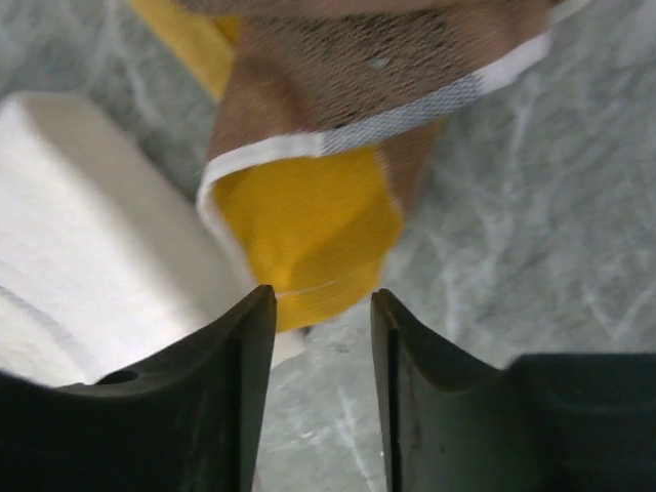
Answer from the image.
The Euclidean distance from the gripper fingertips to the cloth at (339, 76) is 7 centimeters.
